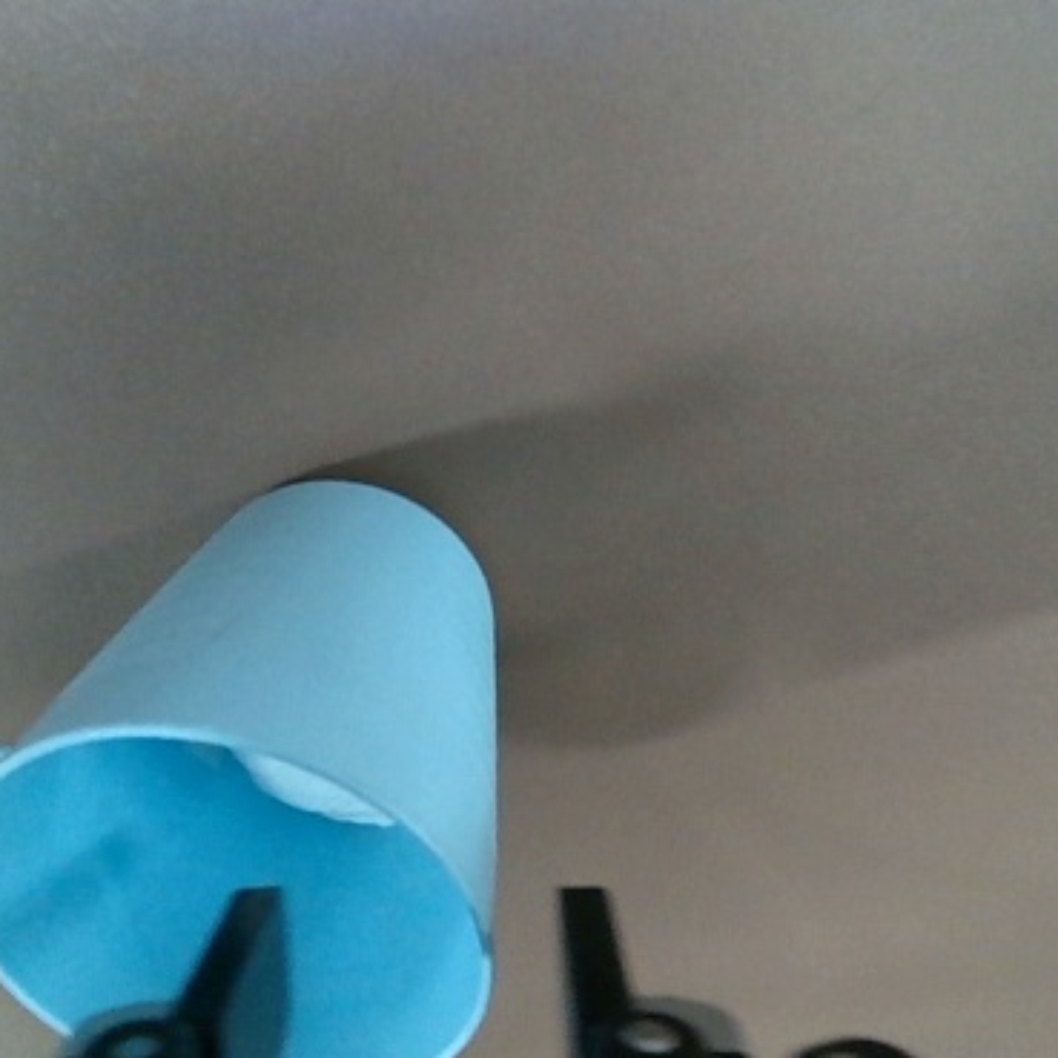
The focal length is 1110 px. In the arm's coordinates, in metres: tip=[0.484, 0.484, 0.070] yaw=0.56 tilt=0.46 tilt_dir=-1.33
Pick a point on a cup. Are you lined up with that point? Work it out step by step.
Cup: pixel (313, 675)
Spot straight below the gripper: (494, 637)
Gap right in the picture: about -0.014 m
Gap up in the picture: about 0.042 m, after correcting for the viewing angle (in raw pixels, the point is below the landing spot)
Picture right, in the arm's axes = (cos(yaw), sin(yaw)) = (cos(0.56), sin(0.56)) = (0.847, 0.531)
Picture up, in the arm's axes = (-sin(yaw), cos(yaw)) = (-0.531, 0.847)
Move = gap right * picture right + gap up * picture up = -0.014 * (0.847, 0.531) + 0.042 * (-0.531, 0.847) = (-0.034, 0.028) m
New position = tip + move = (0.484, 0.484) + (-0.034, 0.028) = (0.450, 0.512) m
Distance to move = sqrt((-0.034)^2 + 0.028^2) = 0.044 m
Lined up (within 0.02 m)? 0.044 >= 0.02, so no
